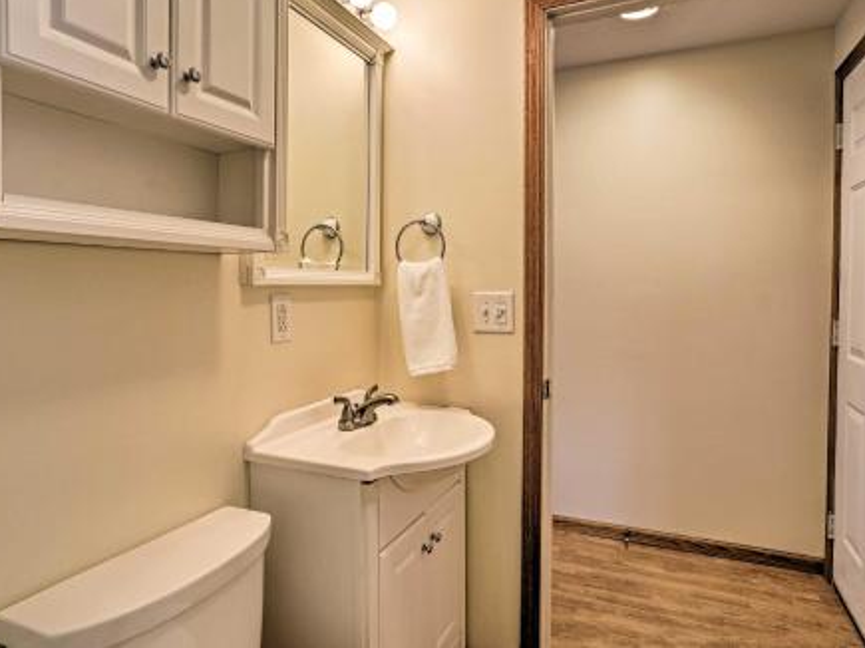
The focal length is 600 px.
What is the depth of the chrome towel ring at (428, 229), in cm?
188.2
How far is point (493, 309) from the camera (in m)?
1.809
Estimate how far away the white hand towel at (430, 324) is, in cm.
179.6
